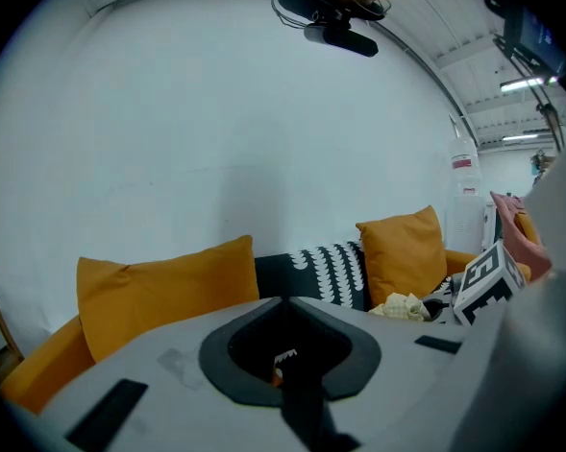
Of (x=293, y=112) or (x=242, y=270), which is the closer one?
(x=242, y=270)

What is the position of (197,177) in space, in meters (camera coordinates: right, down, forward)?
(-0.248, -0.144, 0.374)

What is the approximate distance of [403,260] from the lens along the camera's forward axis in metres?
0.371

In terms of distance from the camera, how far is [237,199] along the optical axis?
1.351ft

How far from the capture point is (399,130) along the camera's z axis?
61.4 cm

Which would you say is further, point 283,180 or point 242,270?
point 283,180

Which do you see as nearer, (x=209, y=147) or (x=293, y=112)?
(x=209, y=147)

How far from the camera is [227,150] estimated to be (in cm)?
39.1

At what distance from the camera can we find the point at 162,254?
0.356 metres

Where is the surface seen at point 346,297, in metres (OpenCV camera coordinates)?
(0.201, 0.225, 0.412)

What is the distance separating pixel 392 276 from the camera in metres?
0.361

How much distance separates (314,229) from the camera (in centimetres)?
48.8

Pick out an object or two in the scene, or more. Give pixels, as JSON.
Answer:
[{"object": "cloth", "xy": [401, 307]}]

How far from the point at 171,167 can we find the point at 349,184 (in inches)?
23.97

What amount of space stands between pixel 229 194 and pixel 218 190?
1.30 inches

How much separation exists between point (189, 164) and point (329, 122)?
0.518 m

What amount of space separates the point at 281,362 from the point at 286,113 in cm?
78.0

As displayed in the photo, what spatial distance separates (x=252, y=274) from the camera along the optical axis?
28.4cm
